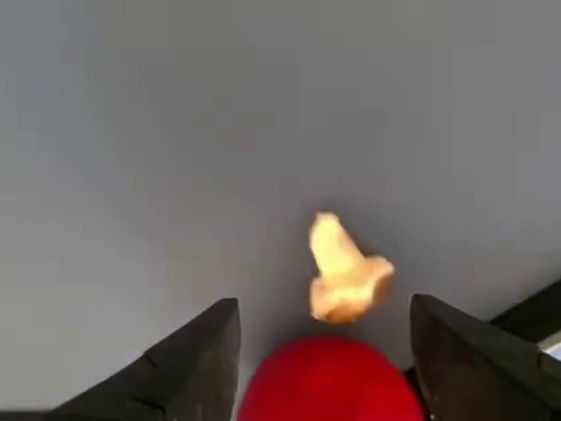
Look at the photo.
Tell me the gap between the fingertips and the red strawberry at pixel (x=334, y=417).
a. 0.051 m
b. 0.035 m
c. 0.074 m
b

